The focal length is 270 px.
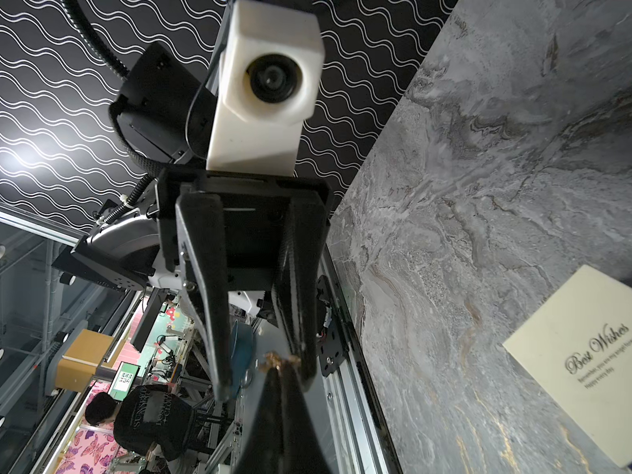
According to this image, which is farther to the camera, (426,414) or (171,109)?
(426,414)

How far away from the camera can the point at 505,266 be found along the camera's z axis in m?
0.291

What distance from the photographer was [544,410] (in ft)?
0.752

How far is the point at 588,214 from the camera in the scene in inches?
9.78

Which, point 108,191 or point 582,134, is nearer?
point 582,134

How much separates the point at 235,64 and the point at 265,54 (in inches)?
0.57

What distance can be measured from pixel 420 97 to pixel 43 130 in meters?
0.831

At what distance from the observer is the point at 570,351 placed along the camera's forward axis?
0.651 ft

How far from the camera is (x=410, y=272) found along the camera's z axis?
40.0 cm

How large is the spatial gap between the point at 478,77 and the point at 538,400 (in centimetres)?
38.7

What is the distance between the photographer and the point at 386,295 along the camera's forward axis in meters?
0.429

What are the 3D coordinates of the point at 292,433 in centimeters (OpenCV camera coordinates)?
(-0.6, 4.5, 6.6)

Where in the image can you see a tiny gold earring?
(279,360)

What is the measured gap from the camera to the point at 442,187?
0.403m

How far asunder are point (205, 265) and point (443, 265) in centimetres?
32.2

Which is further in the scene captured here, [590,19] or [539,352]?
[590,19]

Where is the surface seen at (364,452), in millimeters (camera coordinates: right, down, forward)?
(59, 259, 357)

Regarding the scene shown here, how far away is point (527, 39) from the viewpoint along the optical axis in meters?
0.363
